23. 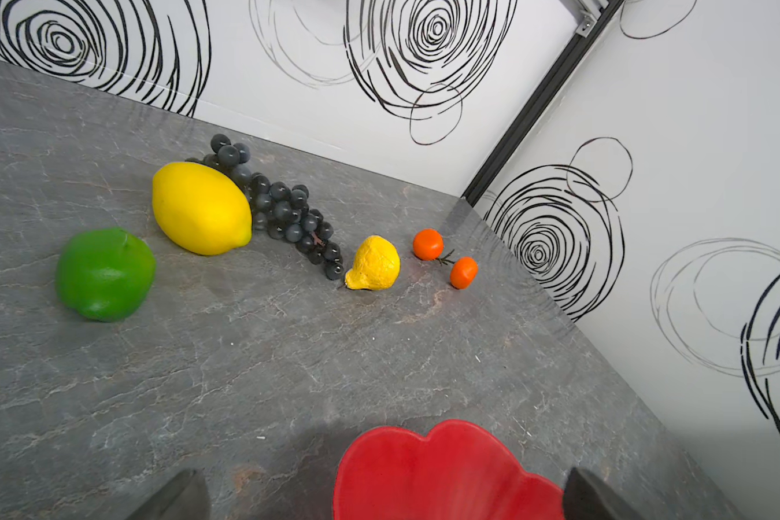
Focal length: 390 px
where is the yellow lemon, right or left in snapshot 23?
Left
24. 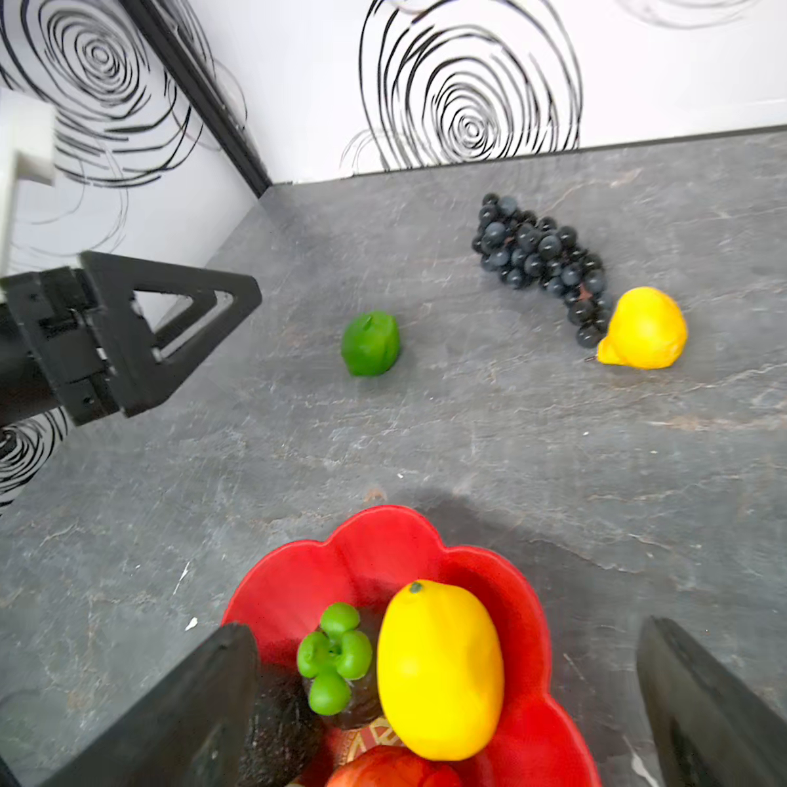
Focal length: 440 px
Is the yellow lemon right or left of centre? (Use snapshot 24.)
Right
